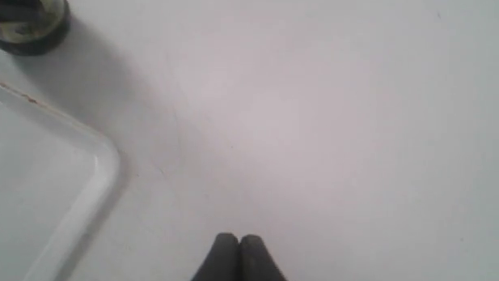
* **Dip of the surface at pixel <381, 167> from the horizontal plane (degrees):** 0°
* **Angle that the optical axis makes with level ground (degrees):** 73°
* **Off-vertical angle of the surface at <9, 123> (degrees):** 89°
